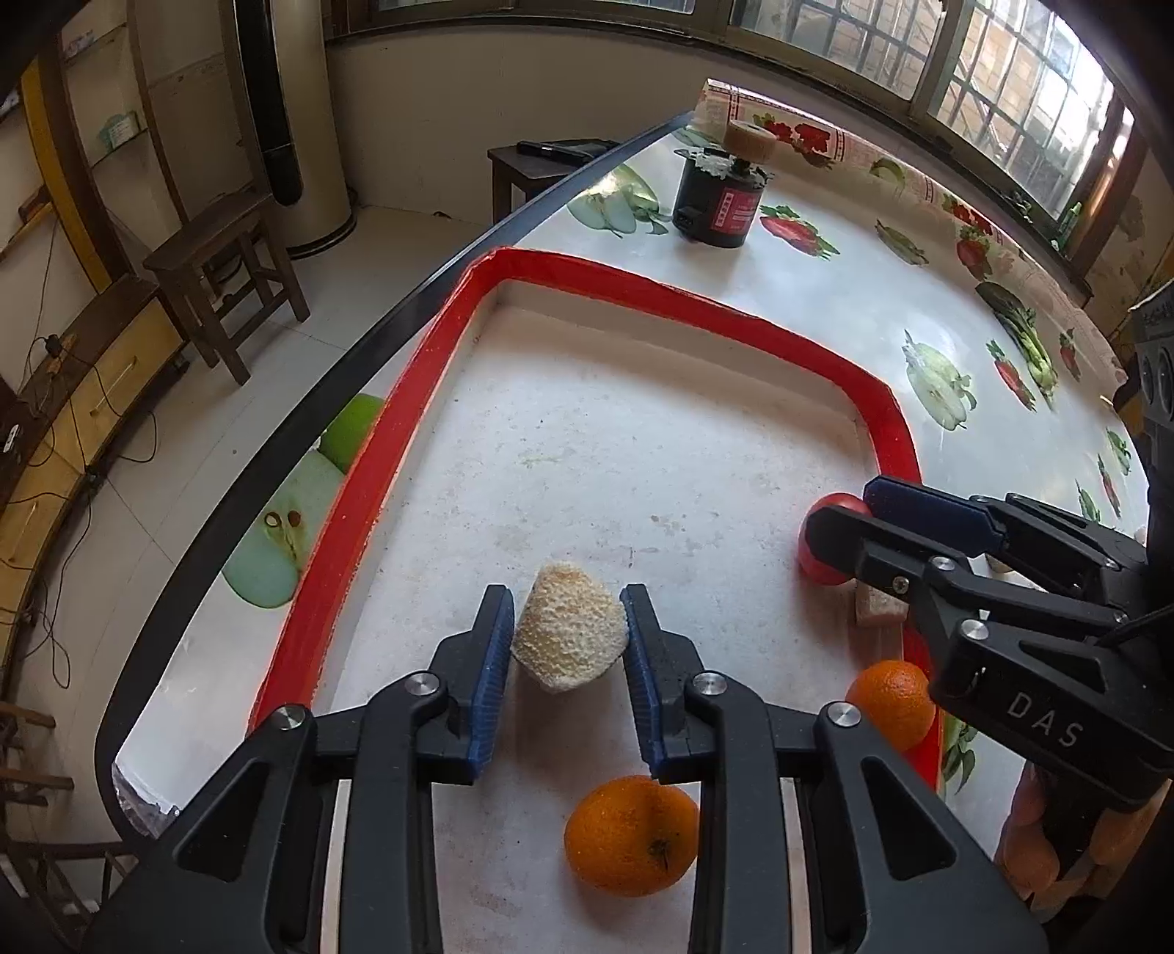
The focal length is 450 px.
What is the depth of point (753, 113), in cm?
33.2
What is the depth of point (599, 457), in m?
0.164
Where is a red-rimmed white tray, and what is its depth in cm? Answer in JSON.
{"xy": [646, 293], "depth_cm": 18.1}
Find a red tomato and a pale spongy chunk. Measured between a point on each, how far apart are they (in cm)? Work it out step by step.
Red tomato: at (825, 561), depth ≈ 12.5 cm
Pale spongy chunk: at (569, 635), depth ≈ 10.0 cm
Offset across the image ≈ 8.2 cm
Depth offset = 12.5 − 10.0 = 2.5 cm
Distance = √(offset across the image² + depth offset²) = √(8.2² + 2.5²) = 8.6 cm
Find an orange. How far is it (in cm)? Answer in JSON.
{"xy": [630, 837], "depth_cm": 8.0}
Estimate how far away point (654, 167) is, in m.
0.293
